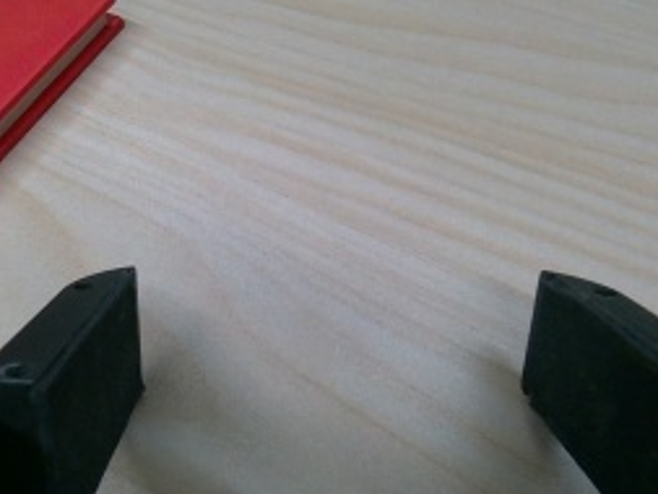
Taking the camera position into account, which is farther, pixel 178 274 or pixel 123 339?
pixel 178 274

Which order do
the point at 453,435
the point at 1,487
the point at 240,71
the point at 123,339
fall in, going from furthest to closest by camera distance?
the point at 240,71
the point at 453,435
the point at 123,339
the point at 1,487

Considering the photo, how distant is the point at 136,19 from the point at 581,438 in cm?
14.6

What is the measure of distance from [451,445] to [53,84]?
123 mm

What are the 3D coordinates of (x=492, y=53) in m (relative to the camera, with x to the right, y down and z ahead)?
(0.043, -0.051, 0.156)

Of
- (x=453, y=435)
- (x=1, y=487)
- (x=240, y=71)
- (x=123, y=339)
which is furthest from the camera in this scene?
(x=240, y=71)

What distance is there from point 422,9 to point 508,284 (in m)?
0.088

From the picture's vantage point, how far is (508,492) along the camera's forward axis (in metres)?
0.097

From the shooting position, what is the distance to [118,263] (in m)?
0.114

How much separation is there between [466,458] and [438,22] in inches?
4.60

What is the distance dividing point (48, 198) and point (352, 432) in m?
0.082

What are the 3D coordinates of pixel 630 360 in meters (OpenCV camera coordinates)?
(0.035, 0.013, 0.069)

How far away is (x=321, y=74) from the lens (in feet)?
0.484

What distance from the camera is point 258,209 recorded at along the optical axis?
123mm

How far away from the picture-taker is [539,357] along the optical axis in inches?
3.53

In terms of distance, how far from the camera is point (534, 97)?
148mm

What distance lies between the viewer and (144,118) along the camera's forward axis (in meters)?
0.135

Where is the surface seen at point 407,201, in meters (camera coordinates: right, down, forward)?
(0.017, -0.010, 0.128)

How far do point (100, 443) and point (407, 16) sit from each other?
0.137 m

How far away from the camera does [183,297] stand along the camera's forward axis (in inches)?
4.37

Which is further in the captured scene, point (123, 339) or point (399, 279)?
point (399, 279)

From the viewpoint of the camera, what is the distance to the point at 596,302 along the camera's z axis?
7.8 cm

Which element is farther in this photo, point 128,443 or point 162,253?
point 162,253
